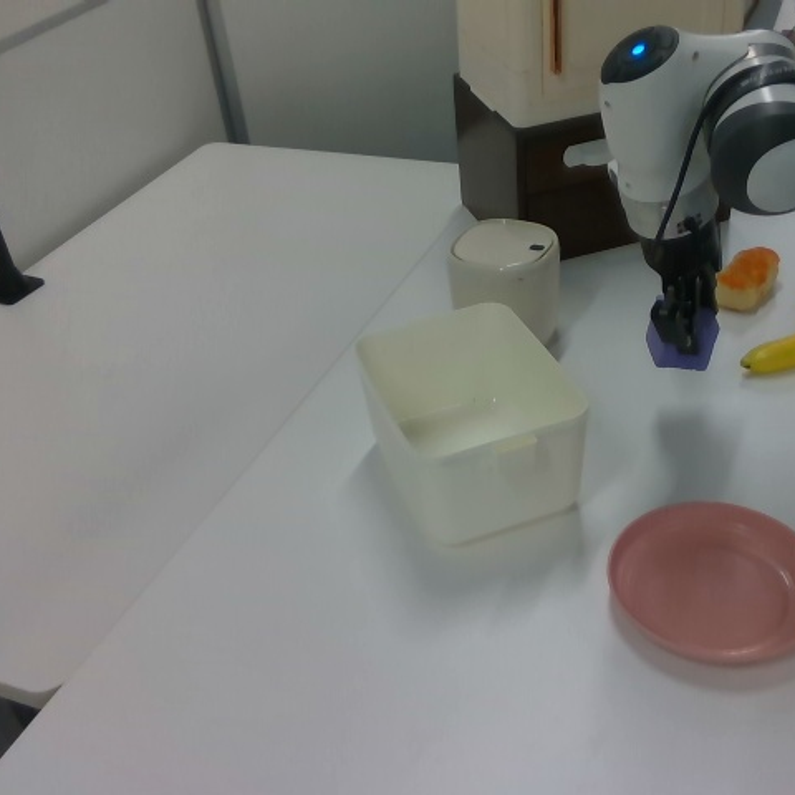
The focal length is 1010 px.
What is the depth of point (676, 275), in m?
1.001
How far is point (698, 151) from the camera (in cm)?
90.6
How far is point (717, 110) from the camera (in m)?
0.840
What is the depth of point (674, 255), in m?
0.980
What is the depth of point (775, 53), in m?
0.847
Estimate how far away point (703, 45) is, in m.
0.848
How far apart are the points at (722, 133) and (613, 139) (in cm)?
10.9
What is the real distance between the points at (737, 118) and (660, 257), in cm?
20.2
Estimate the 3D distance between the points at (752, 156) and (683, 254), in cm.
19.0
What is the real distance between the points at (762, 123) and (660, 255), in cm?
21.8
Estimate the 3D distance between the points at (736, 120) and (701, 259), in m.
0.198
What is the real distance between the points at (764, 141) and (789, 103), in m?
0.040
